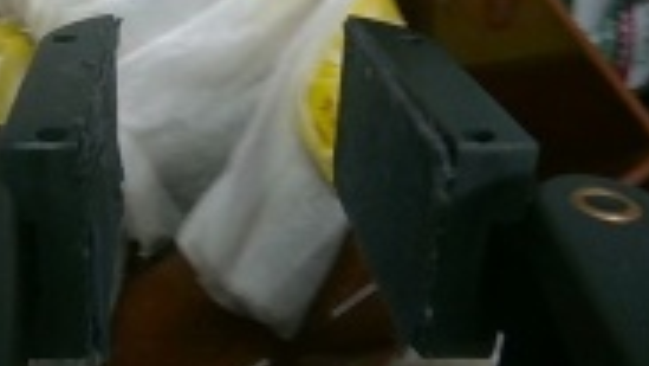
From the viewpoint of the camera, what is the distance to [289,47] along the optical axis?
0.125 meters

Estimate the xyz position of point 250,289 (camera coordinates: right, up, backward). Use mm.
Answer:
(-12, -16, -122)

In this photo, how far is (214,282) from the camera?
0.398ft

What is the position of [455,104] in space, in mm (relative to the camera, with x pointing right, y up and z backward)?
(13, 8, -82)

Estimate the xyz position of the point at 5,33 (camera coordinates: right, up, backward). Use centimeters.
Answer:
(-5.2, 2.4, -11.8)

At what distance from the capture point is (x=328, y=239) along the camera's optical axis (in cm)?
13.0

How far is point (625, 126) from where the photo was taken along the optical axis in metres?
0.118

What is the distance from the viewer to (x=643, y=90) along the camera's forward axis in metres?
0.150

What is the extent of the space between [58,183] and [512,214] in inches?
1.70

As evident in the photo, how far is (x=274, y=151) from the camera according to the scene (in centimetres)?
12.2

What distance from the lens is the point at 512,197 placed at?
0.077 meters

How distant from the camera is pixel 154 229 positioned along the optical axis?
0.431 ft

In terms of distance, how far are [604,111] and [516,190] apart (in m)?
0.049

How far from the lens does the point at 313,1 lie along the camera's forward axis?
0.127m
